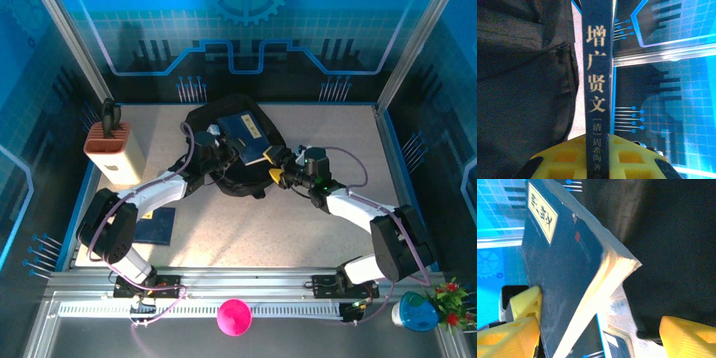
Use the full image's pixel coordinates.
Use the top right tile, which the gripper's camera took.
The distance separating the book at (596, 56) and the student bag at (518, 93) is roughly 185 millimeters.
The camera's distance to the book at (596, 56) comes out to 47 millimeters.
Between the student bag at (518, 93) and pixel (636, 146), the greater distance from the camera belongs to the student bag at (518, 93).
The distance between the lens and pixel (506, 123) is 180 millimeters.
